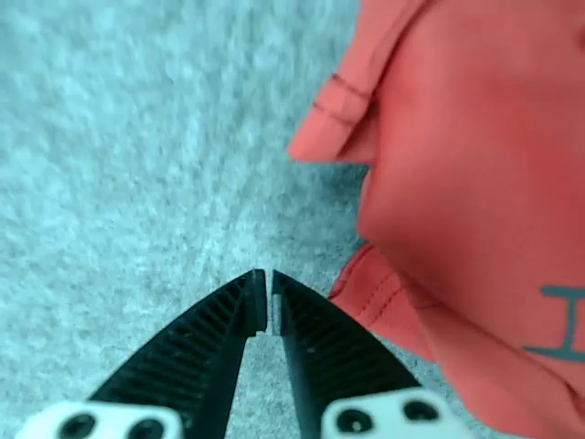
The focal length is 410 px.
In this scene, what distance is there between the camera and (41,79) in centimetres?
11.8

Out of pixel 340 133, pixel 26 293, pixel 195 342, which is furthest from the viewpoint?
pixel 26 293

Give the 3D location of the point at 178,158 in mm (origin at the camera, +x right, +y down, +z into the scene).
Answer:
(-31, -17, 126)

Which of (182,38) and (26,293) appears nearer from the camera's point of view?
(182,38)

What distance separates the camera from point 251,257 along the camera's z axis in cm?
13.8

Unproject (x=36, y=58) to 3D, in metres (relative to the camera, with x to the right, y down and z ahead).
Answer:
(-0.068, -0.043, 0.116)

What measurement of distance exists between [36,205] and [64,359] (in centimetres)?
6.1

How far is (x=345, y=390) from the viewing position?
0.082 meters

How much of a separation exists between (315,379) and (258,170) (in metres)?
0.065

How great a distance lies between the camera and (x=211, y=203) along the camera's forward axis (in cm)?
13.1

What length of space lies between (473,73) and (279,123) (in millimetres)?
53

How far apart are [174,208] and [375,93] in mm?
70

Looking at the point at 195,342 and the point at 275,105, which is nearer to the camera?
the point at 195,342

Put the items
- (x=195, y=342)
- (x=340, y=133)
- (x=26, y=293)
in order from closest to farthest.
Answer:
(x=195, y=342), (x=340, y=133), (x=26, y=293)

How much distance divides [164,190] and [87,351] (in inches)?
2.80

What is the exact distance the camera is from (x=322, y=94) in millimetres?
118

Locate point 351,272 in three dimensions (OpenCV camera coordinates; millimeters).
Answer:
(23, 19, 136)

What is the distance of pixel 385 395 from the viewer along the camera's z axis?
7.7cm

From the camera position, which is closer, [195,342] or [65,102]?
[195,342]

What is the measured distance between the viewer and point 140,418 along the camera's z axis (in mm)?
71

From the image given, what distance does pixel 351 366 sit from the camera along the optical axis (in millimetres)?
89

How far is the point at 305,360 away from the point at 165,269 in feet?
0.222

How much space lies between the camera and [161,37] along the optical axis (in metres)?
0.114
